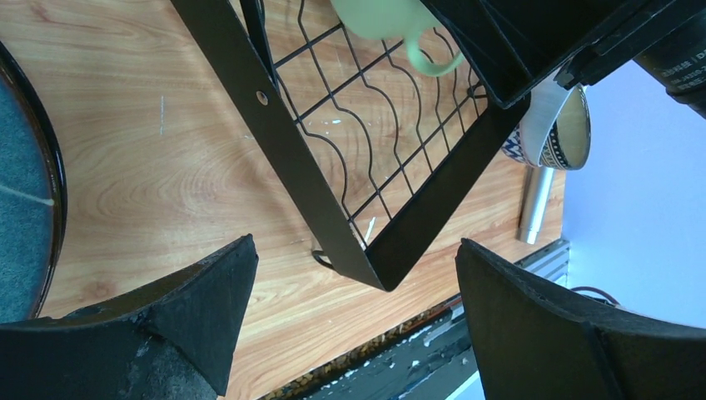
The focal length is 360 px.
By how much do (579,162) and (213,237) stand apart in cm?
41.4

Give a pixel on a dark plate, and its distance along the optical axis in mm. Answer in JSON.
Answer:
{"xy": [26, 192], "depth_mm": 131}

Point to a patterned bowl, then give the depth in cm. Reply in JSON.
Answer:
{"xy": [556, 134], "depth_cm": 38.5}

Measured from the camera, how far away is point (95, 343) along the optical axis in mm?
56

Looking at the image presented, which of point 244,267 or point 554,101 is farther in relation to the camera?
point 554,101

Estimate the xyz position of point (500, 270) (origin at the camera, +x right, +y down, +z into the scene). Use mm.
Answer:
(42, 20, 107)

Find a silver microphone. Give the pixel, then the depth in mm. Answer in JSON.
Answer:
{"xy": [533, 204], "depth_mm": 556}

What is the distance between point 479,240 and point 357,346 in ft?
0.772

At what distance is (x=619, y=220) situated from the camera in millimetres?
708

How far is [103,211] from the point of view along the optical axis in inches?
7.64

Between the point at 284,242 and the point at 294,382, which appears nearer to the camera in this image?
the point at 284,242

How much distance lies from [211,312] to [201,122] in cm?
15.8

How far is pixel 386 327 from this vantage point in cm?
37.5

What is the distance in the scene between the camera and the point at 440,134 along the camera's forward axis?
398 millimetres

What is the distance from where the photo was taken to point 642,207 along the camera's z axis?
678 mm

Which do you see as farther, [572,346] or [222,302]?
[222,302]

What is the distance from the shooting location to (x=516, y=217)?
0.565 m

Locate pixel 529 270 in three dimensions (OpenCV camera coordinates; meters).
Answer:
(0.306, 0.120, 0.642)

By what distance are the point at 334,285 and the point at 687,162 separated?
68.6 centimetres

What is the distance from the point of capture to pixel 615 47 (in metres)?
0.159
